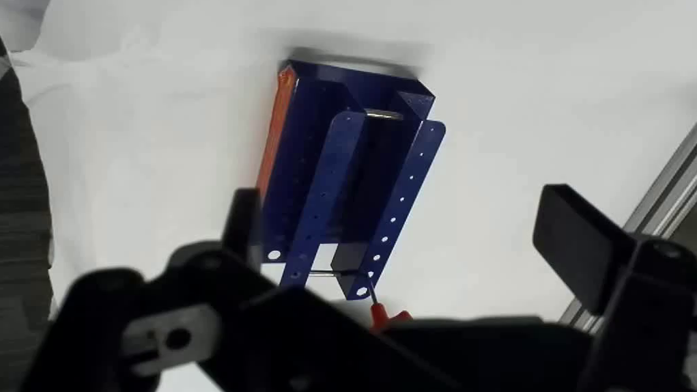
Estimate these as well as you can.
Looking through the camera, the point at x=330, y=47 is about 394 mm away.
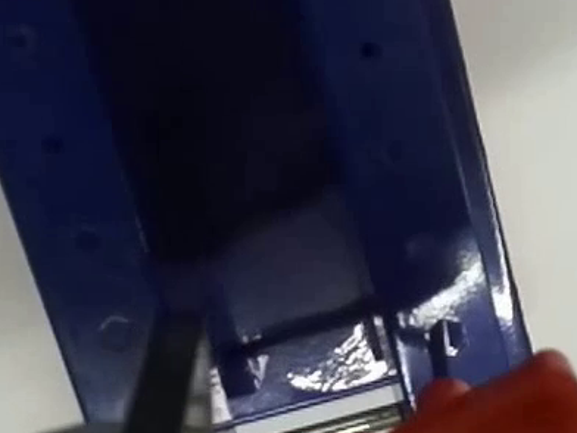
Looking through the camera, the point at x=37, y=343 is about 323 mm away.
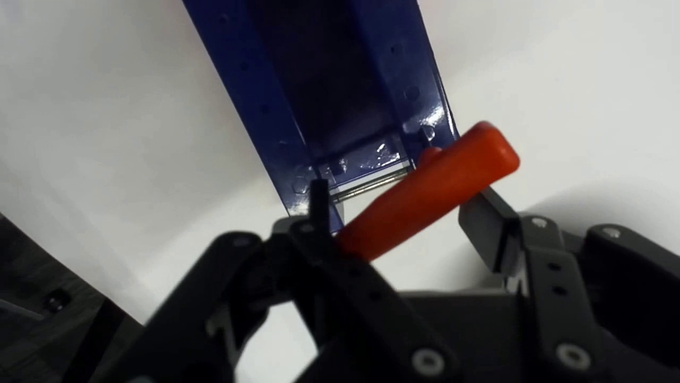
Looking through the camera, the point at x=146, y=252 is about 303 mm away.
